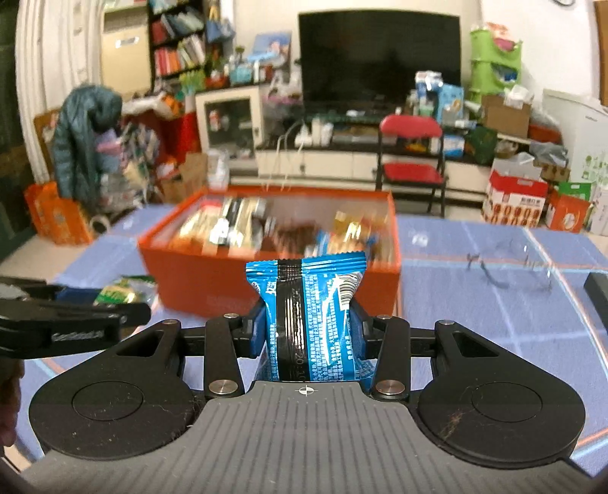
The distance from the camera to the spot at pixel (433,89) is 51.9 in.
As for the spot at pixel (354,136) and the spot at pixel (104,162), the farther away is the spot at pixel (354,136).
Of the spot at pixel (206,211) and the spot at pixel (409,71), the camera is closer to the spot at pixel (206,211).
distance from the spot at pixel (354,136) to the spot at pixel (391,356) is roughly 62.3 in
